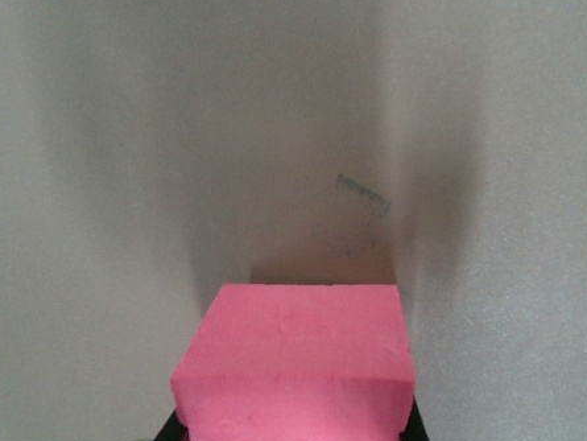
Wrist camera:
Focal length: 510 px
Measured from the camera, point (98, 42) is 175 millimetres away.
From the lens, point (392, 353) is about 130 millimetres away.
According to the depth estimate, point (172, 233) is 188 millimetres from the camera.
